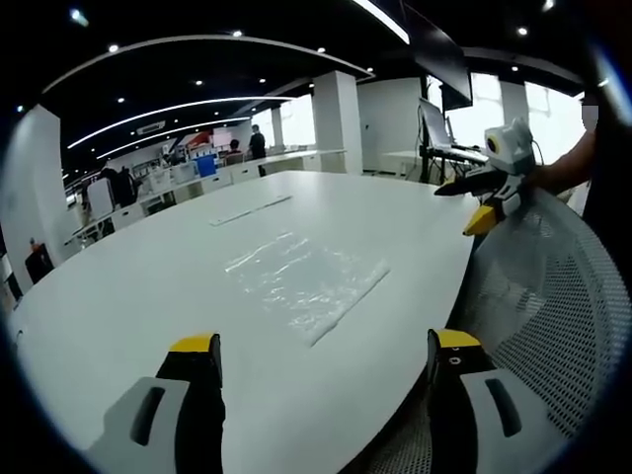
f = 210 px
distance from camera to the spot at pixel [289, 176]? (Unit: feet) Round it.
4
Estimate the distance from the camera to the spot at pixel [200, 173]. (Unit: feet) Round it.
8
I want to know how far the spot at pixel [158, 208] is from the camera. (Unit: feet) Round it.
11
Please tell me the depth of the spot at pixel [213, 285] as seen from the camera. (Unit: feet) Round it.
1
